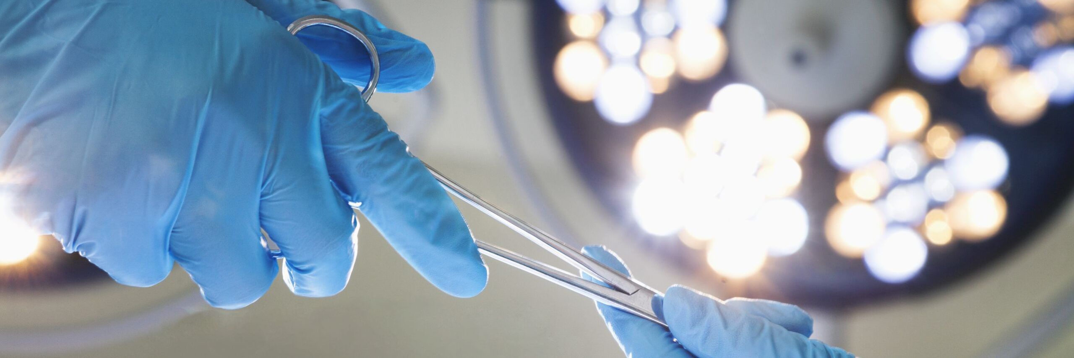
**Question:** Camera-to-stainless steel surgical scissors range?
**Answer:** 21.7 cm

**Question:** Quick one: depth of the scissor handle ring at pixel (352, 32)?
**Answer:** 20.8 cm

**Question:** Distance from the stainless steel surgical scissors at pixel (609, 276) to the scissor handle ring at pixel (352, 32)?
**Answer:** 10.4 cm

